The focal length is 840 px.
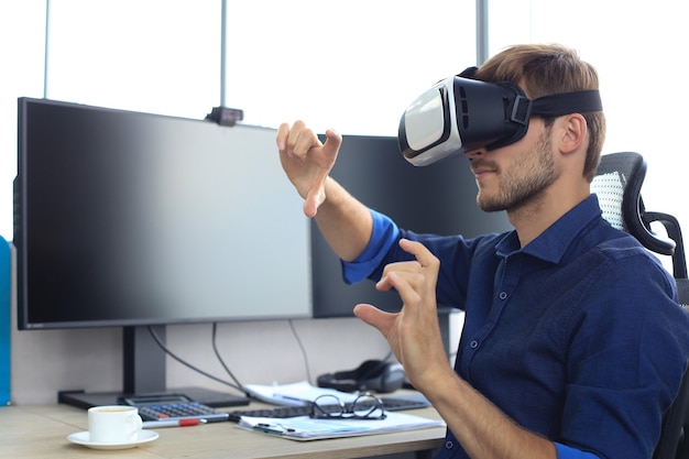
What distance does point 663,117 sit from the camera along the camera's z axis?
246 cm

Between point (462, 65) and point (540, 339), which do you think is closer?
point (540, 339)

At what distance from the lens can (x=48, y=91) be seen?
13.5ft

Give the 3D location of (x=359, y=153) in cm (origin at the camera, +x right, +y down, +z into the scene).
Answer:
(3, -17, 194)

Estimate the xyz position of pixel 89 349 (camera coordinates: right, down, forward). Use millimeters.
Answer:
(-524, 247, 1729)

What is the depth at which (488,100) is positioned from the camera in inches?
48.4

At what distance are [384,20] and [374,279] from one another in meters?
3.07

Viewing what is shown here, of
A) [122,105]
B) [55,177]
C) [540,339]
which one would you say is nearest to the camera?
[540,339]

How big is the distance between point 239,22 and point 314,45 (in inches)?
17.0

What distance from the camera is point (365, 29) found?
4559 mm

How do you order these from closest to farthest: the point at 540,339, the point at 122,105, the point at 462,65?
the point at 540,339 < the point at 462,65 < the point at 122,105

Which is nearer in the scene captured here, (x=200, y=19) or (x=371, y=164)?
(x=371, y=164)

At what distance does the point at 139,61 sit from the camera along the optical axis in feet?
14.5

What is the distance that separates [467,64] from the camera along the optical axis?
295 cm

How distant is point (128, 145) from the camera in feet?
5.40

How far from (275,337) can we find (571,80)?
0.96m

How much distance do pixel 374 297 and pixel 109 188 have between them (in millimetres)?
650

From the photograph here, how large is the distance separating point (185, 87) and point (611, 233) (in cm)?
352

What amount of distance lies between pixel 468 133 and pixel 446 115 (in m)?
0.04

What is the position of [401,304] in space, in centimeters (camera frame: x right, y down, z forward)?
(13, 17, 194)

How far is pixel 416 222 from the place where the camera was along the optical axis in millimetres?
1978

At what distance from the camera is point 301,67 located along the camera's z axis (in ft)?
14.9
